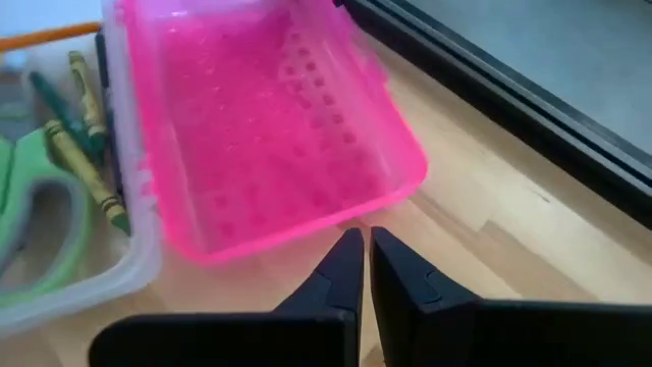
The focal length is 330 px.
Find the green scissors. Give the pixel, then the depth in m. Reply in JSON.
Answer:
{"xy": [30, 208], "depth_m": 0.171}

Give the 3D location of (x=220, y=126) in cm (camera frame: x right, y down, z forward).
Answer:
(-7.2, -3.9, 21.5)

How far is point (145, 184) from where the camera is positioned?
0.18 m

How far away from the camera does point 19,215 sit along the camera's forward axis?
0.16 m

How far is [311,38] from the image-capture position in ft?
0.86

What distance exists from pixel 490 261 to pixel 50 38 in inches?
12.77

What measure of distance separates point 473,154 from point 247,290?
17.1 cm

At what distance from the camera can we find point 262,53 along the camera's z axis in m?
0.25

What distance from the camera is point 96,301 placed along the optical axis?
15.4 centimetres

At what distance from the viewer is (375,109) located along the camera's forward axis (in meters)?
0.23

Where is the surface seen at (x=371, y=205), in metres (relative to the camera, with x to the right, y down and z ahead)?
(0.024, 0.011, 0.195)

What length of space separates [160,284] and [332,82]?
172 mm

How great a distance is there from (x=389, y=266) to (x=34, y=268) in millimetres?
187

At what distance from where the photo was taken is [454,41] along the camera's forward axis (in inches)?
10.24

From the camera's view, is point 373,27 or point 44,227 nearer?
point 44,227

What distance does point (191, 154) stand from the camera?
204mm

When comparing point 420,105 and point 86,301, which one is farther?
point 420,105

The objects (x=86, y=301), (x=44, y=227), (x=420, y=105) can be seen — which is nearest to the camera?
(x=86, y=301)
